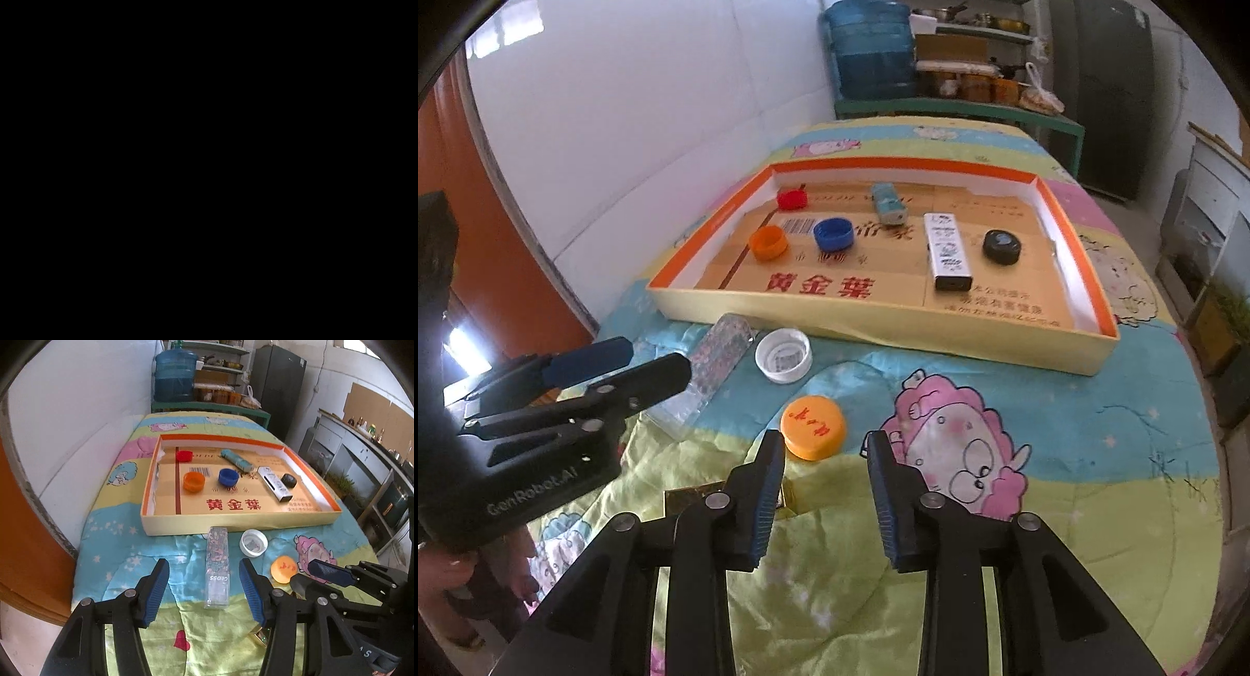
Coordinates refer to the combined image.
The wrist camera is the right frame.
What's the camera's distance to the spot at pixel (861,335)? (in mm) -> 174 mm
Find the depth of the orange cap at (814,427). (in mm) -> 142 mm
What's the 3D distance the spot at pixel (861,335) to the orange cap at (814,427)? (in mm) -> 59 mm
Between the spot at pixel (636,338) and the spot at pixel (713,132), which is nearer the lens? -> the spot at pixel (636,338)
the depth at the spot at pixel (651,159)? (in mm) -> 267 mm
